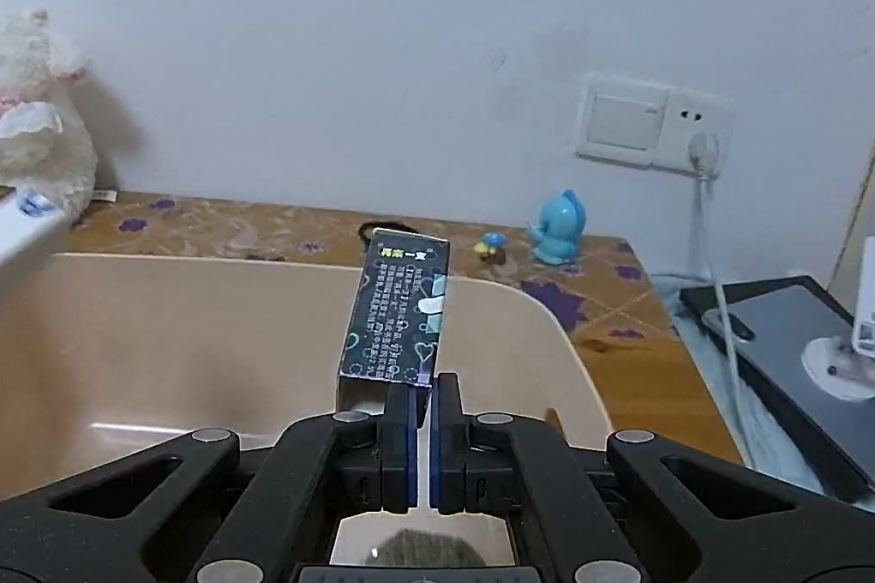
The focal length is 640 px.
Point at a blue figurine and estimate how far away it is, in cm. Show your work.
Location: (557, 233)
Opposite edges: (546, 263), (567, 189)
Size in pixels = √((567 − 546)² + (263 − 189)²) = 77 px
Physical size ≈ 7.6 cm
Depth = focal length × physical size ÷ size in pixels = 640 × 7.6 ÷ 77 = 63.2 cm
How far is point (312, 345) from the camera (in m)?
0.349
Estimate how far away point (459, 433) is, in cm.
10.5
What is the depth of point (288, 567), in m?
0.061
